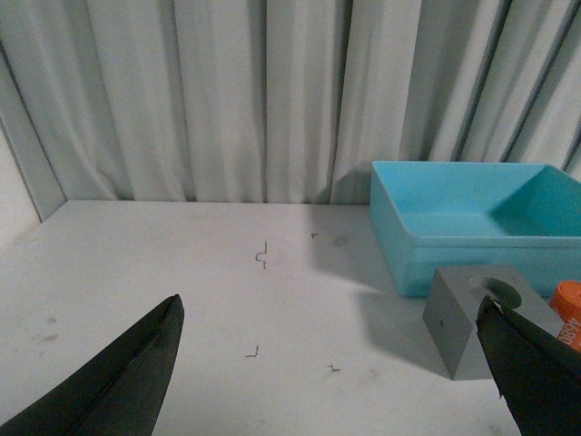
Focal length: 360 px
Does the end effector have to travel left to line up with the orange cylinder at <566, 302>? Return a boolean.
False
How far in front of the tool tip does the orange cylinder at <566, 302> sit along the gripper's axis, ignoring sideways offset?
Something like 198mm.
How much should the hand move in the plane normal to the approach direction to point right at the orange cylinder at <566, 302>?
Move 271mm to the right and 182mm down.
